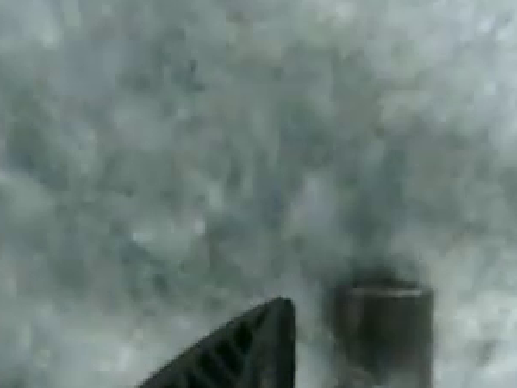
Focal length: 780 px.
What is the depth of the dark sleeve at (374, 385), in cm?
13.7
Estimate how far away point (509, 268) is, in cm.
14.6
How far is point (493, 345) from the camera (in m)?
0.14
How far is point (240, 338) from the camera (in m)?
0.12
